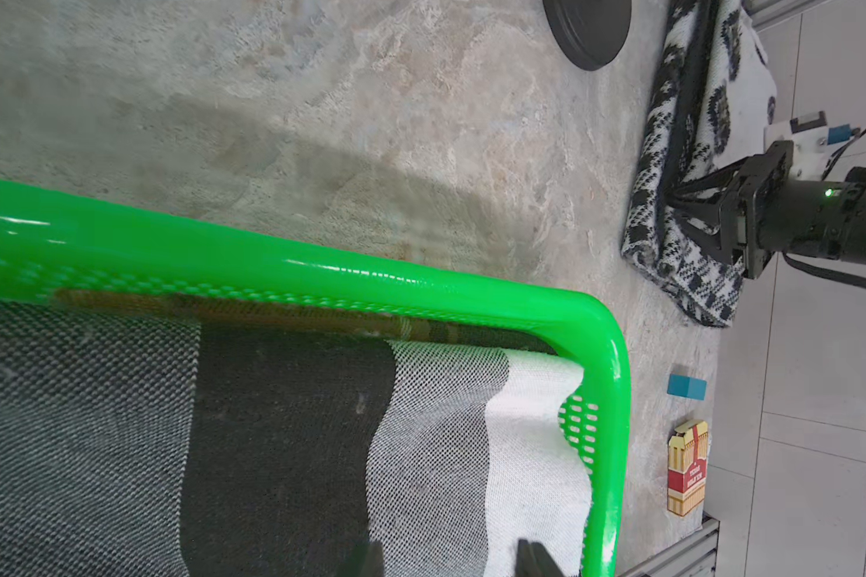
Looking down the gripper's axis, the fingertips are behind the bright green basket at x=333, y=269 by 82mm.
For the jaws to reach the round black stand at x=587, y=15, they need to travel 110mm right, 158mm up and 350mm forward.
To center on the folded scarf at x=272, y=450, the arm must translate left.
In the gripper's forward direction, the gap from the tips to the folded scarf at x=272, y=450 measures 58mm.
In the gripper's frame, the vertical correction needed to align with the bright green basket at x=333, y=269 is 37mm up.
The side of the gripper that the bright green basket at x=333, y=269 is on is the left.
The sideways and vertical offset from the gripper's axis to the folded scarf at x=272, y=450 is 76mm left and 27mm down.
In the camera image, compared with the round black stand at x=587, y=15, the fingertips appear lower.
